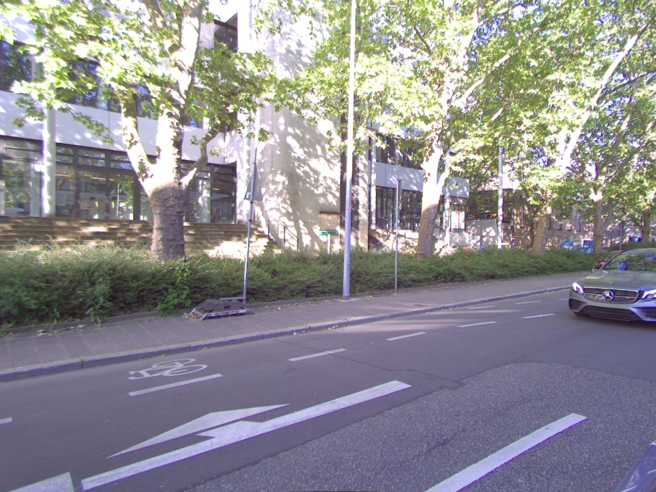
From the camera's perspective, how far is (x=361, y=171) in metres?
22.0

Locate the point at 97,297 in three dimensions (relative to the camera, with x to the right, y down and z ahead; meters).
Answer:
(-3.97, 0.85, 7.14)

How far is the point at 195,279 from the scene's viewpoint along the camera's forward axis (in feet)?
27.3

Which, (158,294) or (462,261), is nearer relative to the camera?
(158,294)

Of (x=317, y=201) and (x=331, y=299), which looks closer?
(x=331, y=299)

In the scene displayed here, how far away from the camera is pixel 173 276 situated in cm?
802

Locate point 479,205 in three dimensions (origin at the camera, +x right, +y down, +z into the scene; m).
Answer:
(15.44, -4.00, 40.95)

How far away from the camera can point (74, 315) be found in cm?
724

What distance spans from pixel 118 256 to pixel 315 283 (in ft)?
14.8

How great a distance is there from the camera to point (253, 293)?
30.8ft

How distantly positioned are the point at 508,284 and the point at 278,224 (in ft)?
33.5

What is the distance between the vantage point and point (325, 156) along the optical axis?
2040 centimetres

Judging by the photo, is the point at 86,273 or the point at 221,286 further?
the point at 221,286

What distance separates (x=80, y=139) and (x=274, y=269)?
514 inches

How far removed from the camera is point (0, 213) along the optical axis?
15.5m

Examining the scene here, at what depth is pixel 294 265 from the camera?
35.6 ft

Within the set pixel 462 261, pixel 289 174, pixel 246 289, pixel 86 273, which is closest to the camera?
pixel 86 273

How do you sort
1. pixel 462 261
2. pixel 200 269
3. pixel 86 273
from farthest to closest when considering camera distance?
pixel 462 261, pixel 200 269, pixel 86 273

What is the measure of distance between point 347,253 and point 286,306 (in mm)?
4064

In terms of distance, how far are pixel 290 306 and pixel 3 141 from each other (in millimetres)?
19688

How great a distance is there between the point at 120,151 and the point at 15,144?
598 cm

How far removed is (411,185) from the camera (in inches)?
1254

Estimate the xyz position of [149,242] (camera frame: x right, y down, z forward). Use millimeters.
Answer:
(-4018, -64, 9255)
